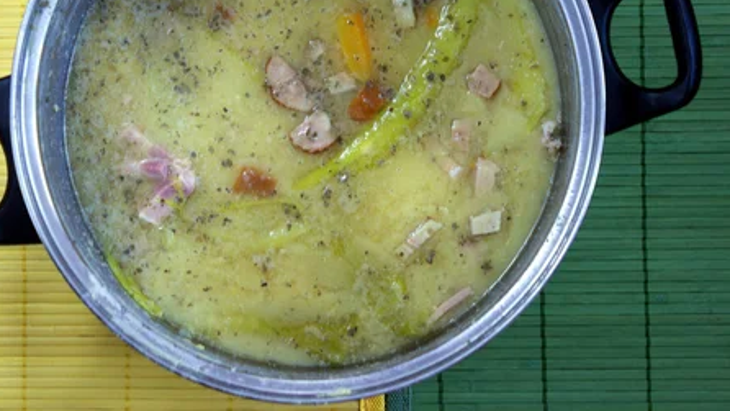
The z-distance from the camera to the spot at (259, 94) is 610 millimetres.
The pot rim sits 586 millimetres from the camera.
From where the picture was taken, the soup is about 609 millimetres away.
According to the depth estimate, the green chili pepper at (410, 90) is 609 millimetres from the camera.
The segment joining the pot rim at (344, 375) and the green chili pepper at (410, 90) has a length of 121 millimetres.
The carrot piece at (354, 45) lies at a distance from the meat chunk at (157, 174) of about 99 millimetres.
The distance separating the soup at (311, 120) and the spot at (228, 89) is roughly 38 millimetres.
